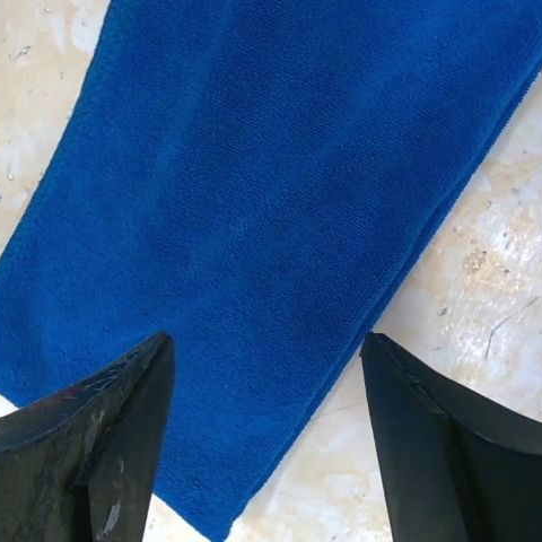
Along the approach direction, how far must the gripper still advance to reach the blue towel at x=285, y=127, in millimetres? About 81 mm.
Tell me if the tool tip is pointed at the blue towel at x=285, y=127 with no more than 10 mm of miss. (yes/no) no
